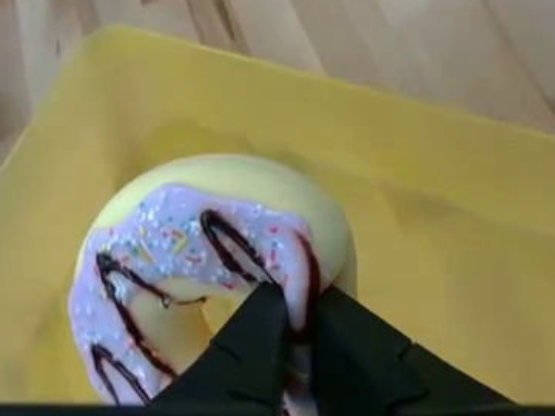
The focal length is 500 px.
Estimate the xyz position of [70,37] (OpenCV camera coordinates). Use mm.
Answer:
(-136, -112, 321)

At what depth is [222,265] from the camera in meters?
0.105

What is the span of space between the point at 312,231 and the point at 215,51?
0.220m

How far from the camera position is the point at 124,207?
0.379ft

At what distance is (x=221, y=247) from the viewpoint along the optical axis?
10.4cm

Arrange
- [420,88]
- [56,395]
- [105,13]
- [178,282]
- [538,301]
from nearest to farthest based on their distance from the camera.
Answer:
[178,282] → [538,301] → [56,395] → [420,88] → [105,13]

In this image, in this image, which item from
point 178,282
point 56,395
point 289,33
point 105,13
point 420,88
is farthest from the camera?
point 105,13

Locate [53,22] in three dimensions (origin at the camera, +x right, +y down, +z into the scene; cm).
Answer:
(-15.2, -12.6, 32.9)

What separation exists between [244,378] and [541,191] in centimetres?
20.6

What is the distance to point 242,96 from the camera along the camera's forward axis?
27.7 centimetres

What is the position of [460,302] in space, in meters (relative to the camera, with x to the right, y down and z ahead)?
(0.078, 0.041, 0.217)

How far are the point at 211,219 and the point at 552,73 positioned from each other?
217 mm

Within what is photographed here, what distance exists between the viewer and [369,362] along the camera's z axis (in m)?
0.069

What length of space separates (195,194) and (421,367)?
5.9 cm

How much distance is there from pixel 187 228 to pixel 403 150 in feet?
0.544

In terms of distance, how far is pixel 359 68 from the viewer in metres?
0.270

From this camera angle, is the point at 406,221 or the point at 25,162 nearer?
the point at 406,221

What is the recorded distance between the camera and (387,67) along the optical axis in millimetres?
267

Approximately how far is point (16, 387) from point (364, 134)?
8.47 inches

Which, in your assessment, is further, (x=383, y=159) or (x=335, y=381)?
(x=383, y=159)

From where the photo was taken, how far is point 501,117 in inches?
9.63

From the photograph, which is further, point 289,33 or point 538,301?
point 289,33

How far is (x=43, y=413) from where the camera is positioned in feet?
0.109
